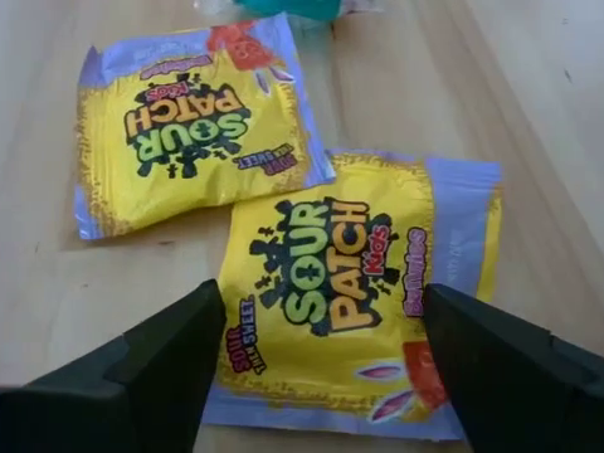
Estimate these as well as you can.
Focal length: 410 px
- Set the gripper width for the yellow candy packet @ (198, 134): how wide is it, in mm?
= 72
